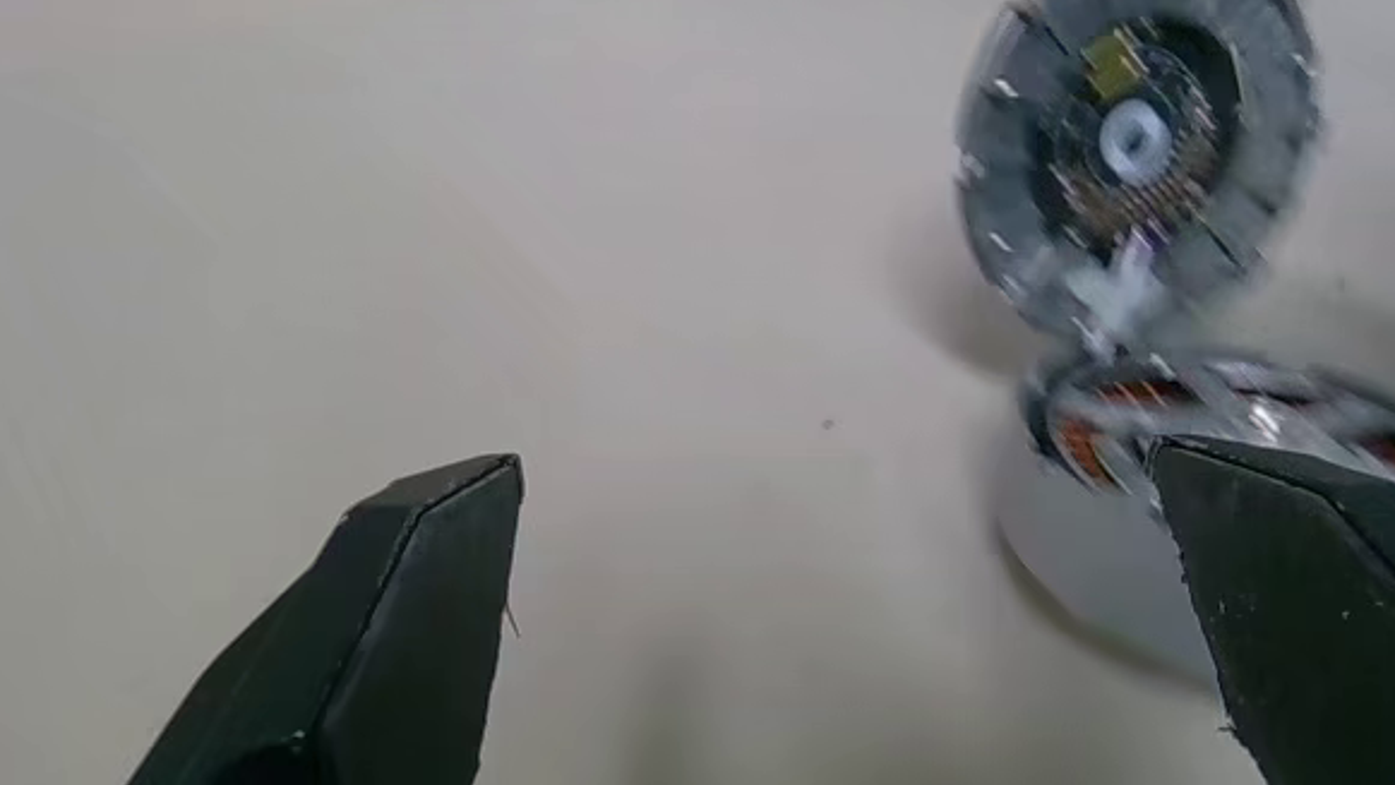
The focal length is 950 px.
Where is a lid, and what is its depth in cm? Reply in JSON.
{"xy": [1134, 140], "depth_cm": 19.5}
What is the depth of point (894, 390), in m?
0.220
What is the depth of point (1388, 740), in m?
0.068
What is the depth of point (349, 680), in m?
0.063
